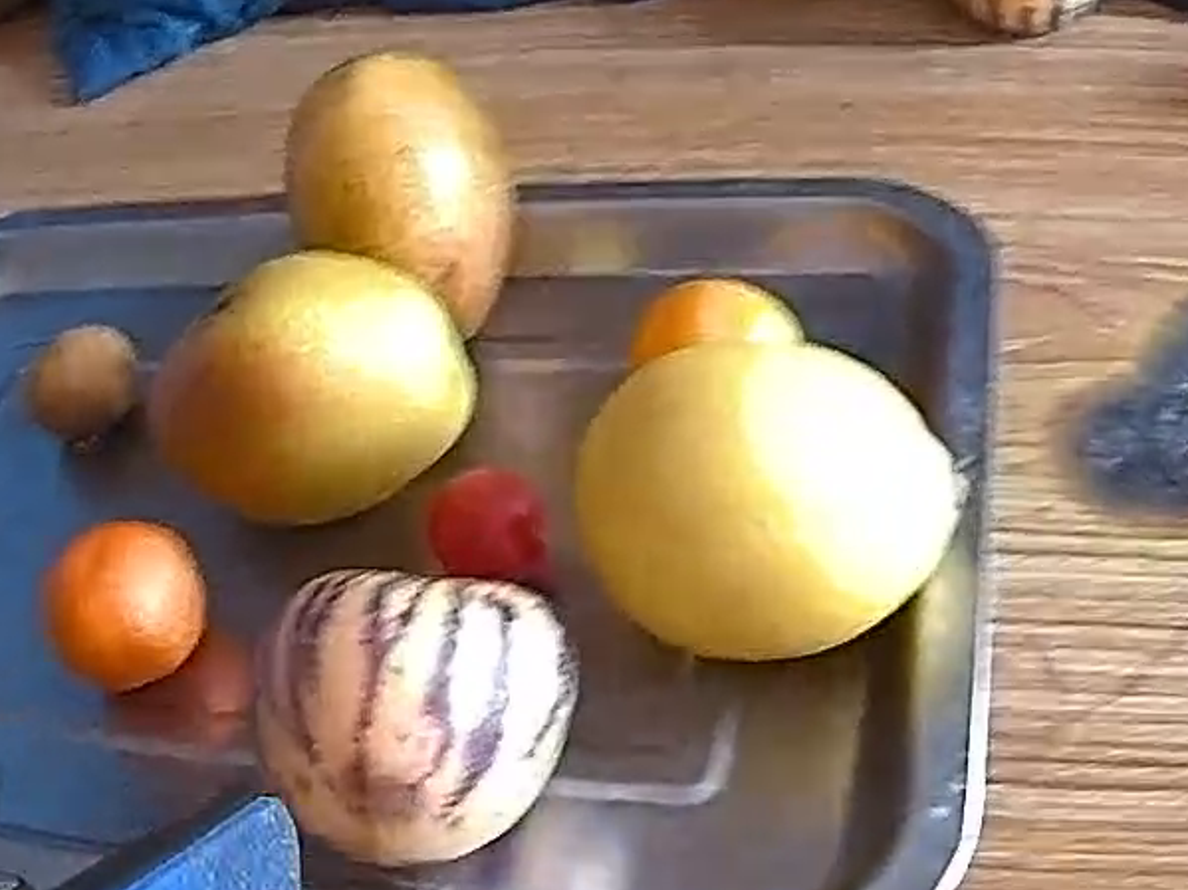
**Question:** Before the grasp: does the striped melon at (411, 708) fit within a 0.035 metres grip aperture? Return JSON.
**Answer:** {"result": false}

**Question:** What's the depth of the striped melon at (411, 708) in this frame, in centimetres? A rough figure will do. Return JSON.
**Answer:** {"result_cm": 21}

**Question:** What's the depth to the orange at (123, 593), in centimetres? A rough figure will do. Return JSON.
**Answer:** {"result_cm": 26}

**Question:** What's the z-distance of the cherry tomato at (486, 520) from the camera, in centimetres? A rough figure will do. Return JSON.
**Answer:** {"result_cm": 28}

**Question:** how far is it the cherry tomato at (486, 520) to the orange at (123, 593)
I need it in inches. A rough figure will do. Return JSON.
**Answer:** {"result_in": 3}

